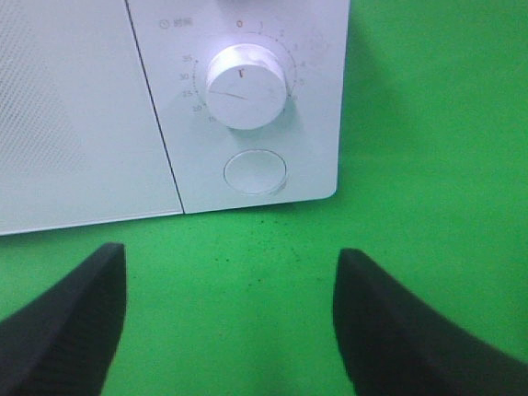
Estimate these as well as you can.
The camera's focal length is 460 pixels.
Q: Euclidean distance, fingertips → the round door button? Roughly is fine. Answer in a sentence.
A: Distance from the claw tips to the round door button is estimated at 5 in.
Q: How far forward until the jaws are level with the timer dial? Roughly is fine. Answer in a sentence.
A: Looking down the gripper's axis, the fingertips are behind the timer dial by 4 in.
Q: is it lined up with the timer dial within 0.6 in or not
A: no
